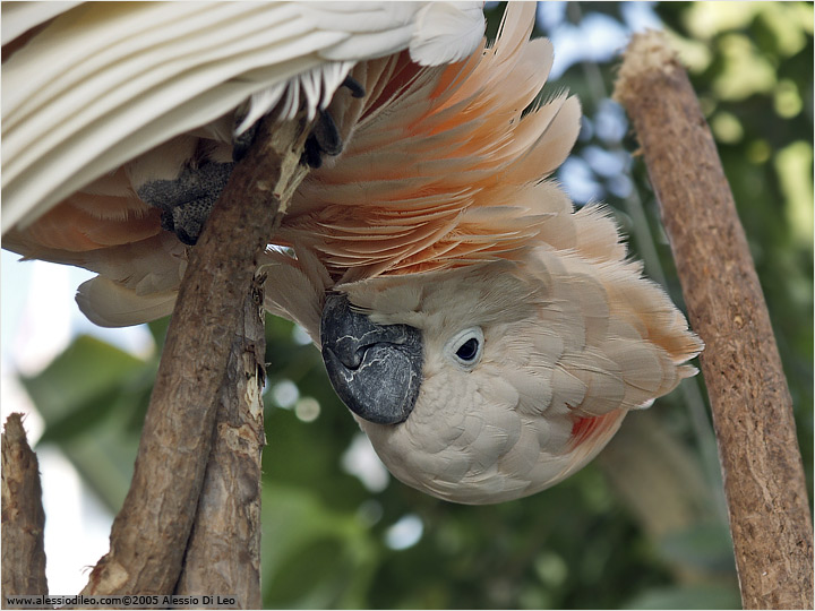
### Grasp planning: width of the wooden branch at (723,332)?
The breadth of the wooden branch at (723,332) is about 0.026m.

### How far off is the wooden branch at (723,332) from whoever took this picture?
Looking through the camera, the wooden branch at (723,332) is about 0.470m away.

